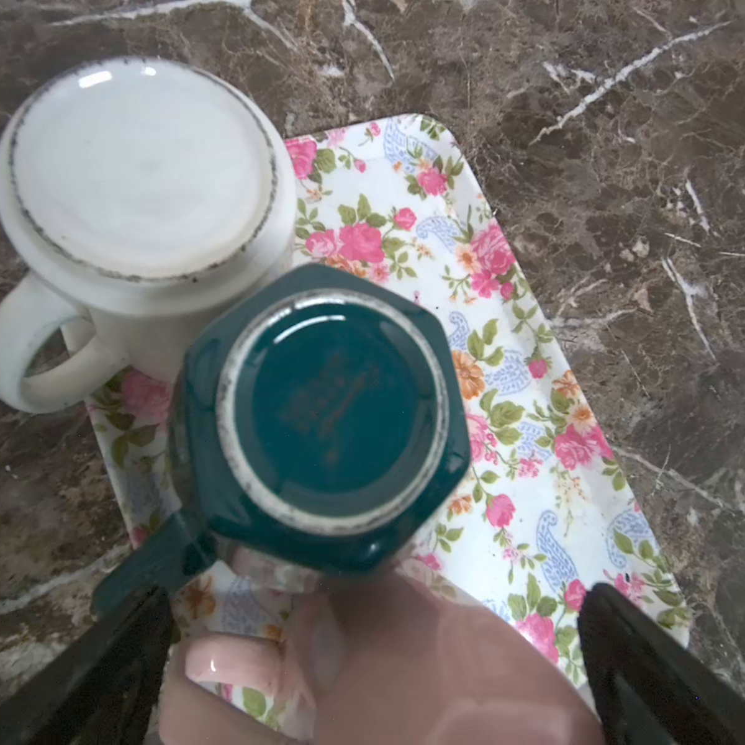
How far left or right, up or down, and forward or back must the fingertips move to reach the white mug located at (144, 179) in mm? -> left: 63, up: 80 and forward: 68
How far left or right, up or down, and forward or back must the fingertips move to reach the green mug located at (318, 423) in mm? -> left: 10, up: 42 and forward: 9
